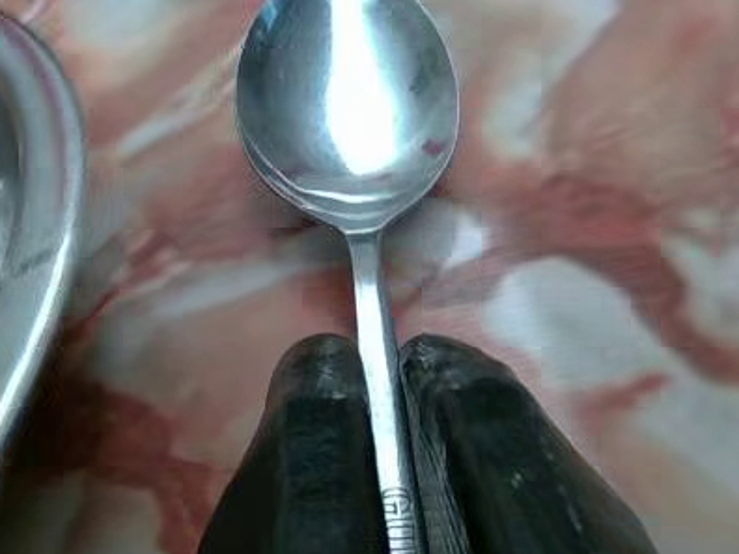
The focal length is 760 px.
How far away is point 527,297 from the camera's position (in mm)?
128

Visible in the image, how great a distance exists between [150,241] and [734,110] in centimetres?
11.7

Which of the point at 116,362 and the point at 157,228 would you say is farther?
the point at 157,228

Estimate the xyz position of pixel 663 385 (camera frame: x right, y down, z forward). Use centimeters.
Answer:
(4.3, 1.6, 11.4)

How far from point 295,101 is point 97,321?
0.180 feet

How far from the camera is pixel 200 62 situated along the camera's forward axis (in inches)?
7.55

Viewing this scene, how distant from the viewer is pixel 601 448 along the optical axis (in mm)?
108

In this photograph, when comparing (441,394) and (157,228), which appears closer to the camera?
(441,394)

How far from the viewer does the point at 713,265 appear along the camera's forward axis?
0.422ft

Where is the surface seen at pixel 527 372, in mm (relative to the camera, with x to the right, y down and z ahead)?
(24, 15, 118)

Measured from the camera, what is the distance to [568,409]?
0.370 ft

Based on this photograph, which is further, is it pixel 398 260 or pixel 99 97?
pixel 99 97

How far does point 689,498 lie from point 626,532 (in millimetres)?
41

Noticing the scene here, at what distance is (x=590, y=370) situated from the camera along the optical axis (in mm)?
117

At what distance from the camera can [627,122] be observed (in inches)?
6.10

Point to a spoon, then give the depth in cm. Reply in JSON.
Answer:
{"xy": [349, 84], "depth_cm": 14.2}

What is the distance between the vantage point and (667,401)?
0.369ft

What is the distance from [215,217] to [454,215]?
47 millimetres
